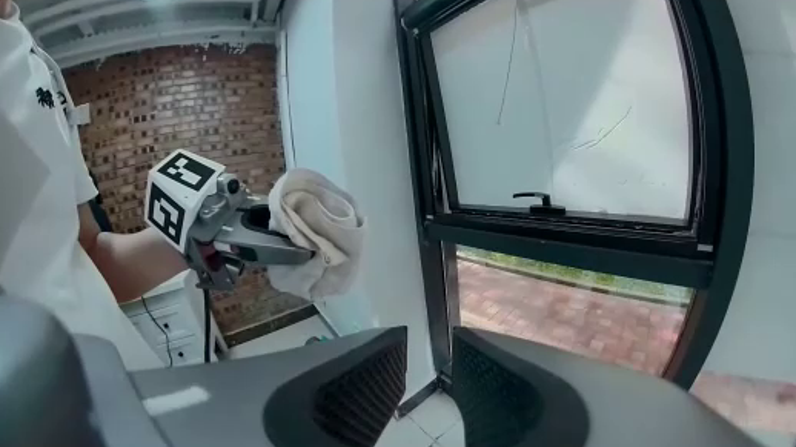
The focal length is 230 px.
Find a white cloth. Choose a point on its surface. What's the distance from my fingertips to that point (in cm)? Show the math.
Where the fingertips would meet: at (417, 325), depth ≈ 10.7 cm
White cloth: at (311, 211), depth ≈ 20.8 cm
Ahead = object depth − fingertip depth = 20.8 − 10.7 = 10.1 cm
Right of the fingertips ≈ -10.9 cm
Down from the fingertips ≈ -5.8 cm
Distance = √(ahead² + right² + down²) = √(10.1² + (-10.9)² + (-5.8)²) = 16.0 cm
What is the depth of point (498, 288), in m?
1.96
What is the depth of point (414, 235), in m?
0.87
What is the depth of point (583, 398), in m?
0.05
